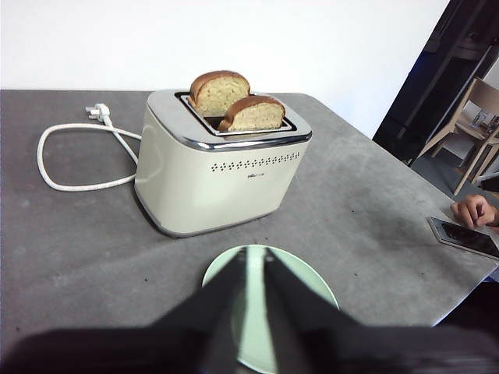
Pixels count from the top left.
* **the bread offset from gripper (L/R):** Left 4 mm.
* **the toaster depth along approach from the gripper tips:** 342 mm.
* **the bread offset from the gripper tips along pointing direction:** 383 mm.
* **gripper lateral delta to the toaster:** Left 49 mm.
